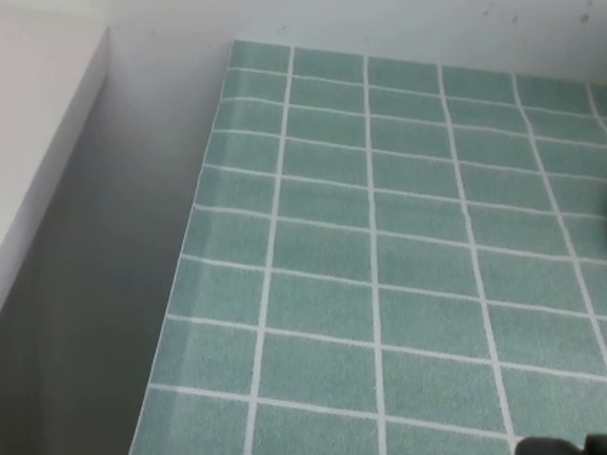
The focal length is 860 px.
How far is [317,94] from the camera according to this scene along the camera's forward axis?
537mm

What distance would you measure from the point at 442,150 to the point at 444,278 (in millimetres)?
119

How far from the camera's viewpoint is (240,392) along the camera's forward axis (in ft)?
1.06

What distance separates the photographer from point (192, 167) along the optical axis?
2.112 ft

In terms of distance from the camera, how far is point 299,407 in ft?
1.06

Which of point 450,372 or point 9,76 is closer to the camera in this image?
point 450,372

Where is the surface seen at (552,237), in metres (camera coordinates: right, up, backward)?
(0.123, -0.006, -0.443)

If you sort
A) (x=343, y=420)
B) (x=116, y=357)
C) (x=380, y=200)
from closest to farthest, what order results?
(x=343, y=420)
(x=380, y=200)
(x=116, y=357)

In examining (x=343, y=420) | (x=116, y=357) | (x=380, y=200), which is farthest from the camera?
(x=116, y=357)

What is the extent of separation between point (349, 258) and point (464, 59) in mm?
240

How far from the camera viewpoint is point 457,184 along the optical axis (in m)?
0.47

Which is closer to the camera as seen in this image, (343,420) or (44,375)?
(343,420)

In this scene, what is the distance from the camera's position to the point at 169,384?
1.057 ft

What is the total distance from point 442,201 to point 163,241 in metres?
0.29

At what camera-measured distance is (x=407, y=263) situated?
0.41m

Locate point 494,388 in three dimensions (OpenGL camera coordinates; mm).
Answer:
(76, -64, -348)

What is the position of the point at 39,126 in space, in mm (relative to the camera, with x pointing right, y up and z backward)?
(-145, 56, -475)

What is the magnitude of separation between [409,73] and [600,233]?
7.13 inches

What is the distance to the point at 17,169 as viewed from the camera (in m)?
0.44

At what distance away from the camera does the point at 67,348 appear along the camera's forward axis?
748 mm

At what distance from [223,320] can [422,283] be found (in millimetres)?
97

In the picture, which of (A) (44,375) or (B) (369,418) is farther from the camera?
(A) (44,375)

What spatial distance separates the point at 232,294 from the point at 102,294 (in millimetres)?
369
